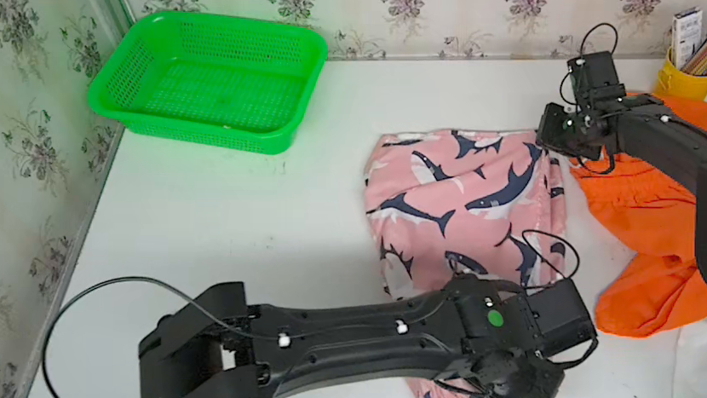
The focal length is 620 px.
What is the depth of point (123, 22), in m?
1.150
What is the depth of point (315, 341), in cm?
46.0
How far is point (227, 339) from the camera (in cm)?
49.6
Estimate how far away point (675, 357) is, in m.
0.858
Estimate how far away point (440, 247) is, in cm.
94.4
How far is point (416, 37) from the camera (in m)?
1.239
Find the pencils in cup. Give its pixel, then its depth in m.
(698, 46), 1.086 m
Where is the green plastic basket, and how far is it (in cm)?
(227, 82), 118.7 cm
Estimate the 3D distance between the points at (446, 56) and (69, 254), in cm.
75.8
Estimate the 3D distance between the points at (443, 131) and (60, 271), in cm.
65.8
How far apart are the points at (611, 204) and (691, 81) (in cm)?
28.6
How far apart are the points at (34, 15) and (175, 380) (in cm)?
71.5
